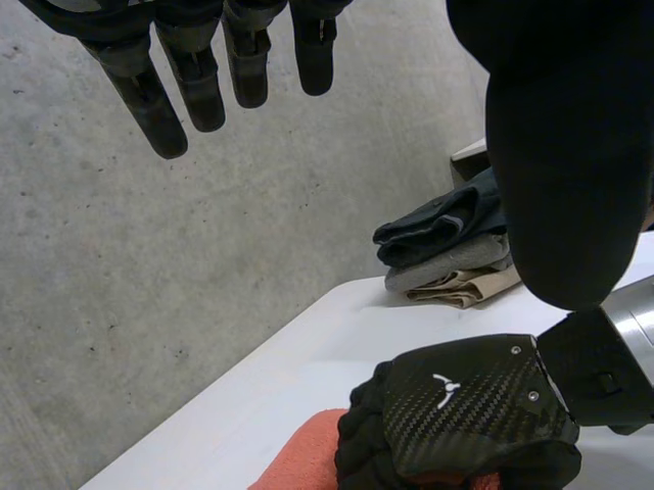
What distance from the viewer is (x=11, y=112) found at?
1.756 feet

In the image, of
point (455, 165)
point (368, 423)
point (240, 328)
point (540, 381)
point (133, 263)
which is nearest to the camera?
point (540, 381)

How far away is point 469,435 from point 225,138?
736 mm

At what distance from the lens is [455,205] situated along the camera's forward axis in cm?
56.3

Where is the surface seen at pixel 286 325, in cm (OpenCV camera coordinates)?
(-8.7, 16.2, 84.7)

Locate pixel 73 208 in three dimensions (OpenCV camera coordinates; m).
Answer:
(-0.366, -0.057, 0.572)

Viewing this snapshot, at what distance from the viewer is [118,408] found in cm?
57.1

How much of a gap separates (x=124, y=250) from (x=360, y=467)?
20.54 inches

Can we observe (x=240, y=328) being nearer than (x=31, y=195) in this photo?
No

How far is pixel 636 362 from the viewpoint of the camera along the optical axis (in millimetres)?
187

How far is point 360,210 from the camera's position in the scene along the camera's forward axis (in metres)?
1.13

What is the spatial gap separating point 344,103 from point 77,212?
2.658ft

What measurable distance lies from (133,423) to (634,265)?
731 mm

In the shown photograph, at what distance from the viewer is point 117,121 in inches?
25.28

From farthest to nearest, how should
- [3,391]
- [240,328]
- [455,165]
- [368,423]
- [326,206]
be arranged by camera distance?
[455,165], [326,206], [240,328], [3,391], [368,423]

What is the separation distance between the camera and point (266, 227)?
2.787ft

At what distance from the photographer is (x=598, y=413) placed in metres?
0.20

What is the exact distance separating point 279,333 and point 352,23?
40.33 inches

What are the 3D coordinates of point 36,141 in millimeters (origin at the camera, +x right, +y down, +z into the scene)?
(-405, -149, 551)

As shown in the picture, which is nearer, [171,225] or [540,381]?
[540,381]

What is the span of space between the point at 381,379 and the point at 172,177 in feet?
1.88

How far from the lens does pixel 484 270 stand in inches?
22.73

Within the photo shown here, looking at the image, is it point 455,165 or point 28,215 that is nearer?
point 28,215
